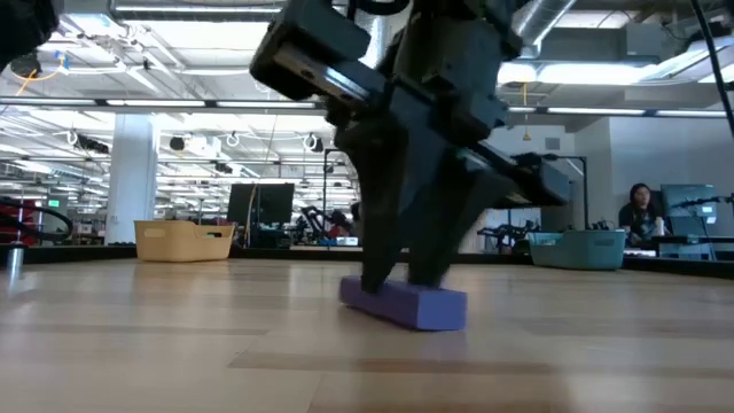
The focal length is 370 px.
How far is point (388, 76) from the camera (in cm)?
21.2
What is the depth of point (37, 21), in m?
0.507
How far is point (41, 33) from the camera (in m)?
0.521
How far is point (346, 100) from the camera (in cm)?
17.0
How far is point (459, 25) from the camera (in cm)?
18.1
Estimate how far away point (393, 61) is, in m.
0.217
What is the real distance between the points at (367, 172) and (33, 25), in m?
0.597
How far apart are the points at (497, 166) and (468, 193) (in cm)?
4.0
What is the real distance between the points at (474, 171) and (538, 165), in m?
0.038
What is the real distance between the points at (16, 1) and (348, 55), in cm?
62.0
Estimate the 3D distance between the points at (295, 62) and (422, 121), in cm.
6.1
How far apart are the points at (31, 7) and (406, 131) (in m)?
0.625
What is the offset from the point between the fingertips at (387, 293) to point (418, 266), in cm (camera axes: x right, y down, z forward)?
1.5, -1.3, 0.2
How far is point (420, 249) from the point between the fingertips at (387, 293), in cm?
2.8
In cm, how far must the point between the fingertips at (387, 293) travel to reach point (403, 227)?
3.7
